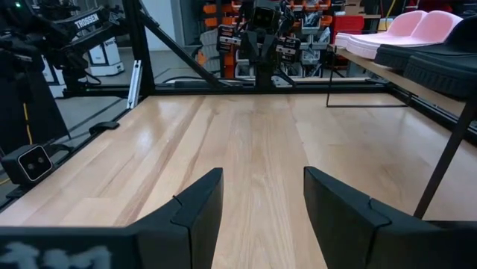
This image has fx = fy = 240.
Robot, how far forward along the approach axis is the black slide located at (459, 45) from your fingertips?
Answer: around 25.7 centimetres
Figure out whether the black slide located at (459, 45) lies left or right of the hand.
Answer: right
Using the camera on my hand, how far up or down is the black slide located at (459, 45) from where I point?
Answer: up: 5.7 centimetres
